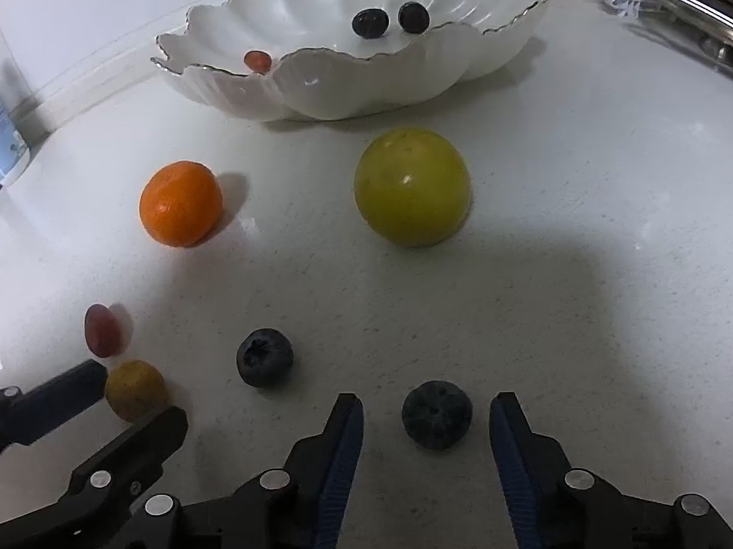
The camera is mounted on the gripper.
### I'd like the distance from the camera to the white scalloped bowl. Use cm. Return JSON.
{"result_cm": 25.5}

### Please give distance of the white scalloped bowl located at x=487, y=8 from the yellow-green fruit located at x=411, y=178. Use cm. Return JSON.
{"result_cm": 22.0}

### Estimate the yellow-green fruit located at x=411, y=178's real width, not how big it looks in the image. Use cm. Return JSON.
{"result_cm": 4.6}

